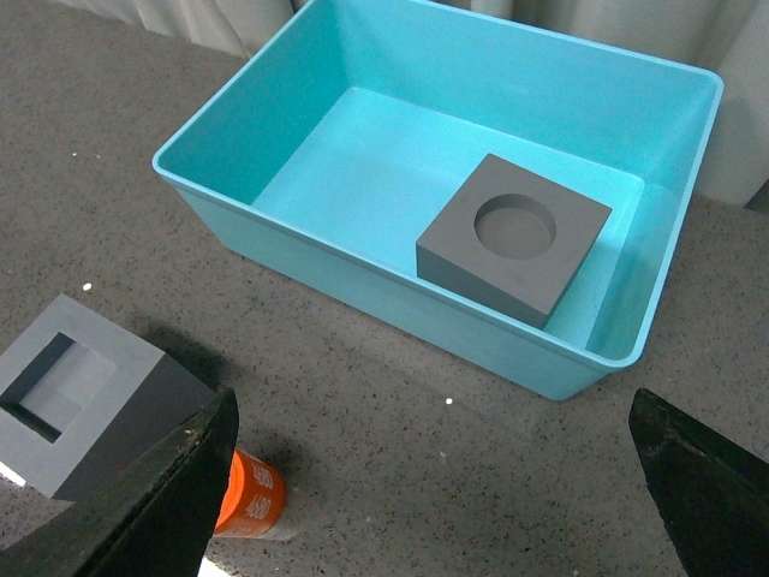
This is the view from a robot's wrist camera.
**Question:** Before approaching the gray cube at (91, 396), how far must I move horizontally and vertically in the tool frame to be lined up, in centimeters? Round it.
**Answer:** Left by 17 cm; down by 11 cm.

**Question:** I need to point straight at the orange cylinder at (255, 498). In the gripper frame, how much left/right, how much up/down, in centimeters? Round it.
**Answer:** Left by 8 cm; down by 15 cm.

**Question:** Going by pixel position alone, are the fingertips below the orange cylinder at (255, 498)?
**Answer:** No.

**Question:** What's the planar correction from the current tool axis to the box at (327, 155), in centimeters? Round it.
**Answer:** Left by 6 cm; down by 4 cm.

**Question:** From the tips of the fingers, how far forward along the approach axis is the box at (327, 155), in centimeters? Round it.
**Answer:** 37 cm.

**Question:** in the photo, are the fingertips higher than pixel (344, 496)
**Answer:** Yes.

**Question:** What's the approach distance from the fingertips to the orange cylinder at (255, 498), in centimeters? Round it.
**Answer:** 9 cm.

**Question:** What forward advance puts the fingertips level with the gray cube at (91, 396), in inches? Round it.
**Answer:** 5 in.

